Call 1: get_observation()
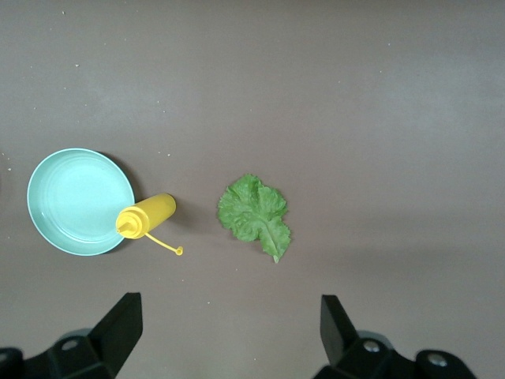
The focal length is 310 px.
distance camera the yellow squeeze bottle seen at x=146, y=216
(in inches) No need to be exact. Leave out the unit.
17
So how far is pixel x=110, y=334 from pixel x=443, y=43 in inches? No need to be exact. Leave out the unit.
25
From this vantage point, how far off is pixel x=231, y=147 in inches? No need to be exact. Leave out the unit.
22
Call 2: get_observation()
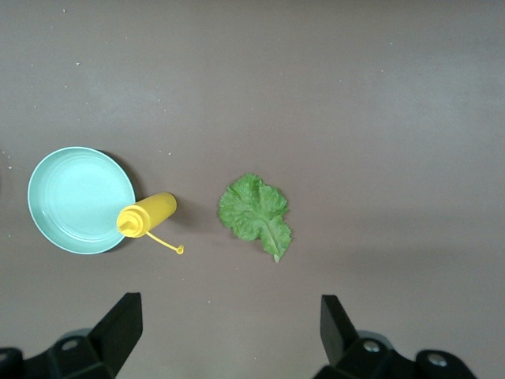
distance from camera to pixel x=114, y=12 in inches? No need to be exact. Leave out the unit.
20
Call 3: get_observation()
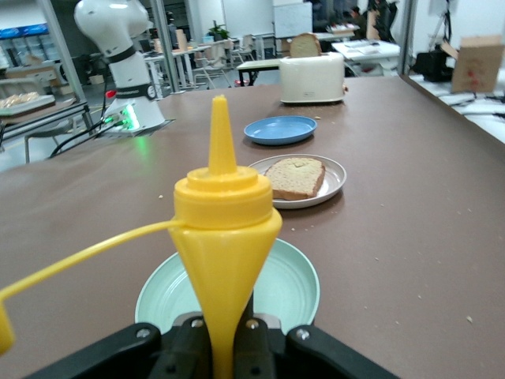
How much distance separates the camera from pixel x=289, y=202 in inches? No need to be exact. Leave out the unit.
19
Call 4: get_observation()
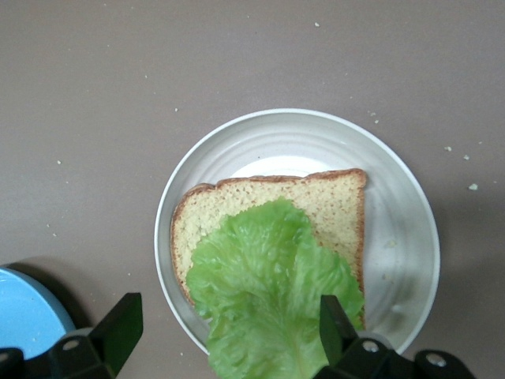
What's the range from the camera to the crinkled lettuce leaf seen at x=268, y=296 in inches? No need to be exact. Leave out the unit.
7
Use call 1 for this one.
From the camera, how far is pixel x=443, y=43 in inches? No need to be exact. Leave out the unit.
20
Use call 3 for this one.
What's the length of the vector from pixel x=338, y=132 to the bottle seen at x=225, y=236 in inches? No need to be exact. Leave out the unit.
31
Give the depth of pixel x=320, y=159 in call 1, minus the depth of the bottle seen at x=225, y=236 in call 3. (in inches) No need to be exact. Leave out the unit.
17
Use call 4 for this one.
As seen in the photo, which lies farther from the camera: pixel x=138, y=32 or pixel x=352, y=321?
pixel x=138, y=32
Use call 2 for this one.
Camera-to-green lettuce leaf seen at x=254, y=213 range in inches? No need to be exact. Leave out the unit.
22
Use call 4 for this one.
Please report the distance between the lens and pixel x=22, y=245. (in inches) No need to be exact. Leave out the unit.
13
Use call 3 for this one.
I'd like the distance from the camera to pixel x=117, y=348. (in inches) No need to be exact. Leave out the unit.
4
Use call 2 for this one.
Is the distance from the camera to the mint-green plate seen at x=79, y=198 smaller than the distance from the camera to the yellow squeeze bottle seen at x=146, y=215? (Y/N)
N
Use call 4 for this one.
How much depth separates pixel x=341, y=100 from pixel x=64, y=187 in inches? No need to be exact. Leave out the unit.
3
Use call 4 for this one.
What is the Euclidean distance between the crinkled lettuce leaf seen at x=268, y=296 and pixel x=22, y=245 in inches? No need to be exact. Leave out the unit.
12
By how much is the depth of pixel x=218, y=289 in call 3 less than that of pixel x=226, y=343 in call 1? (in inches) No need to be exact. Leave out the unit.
20
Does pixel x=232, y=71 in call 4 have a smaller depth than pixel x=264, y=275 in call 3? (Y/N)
Y
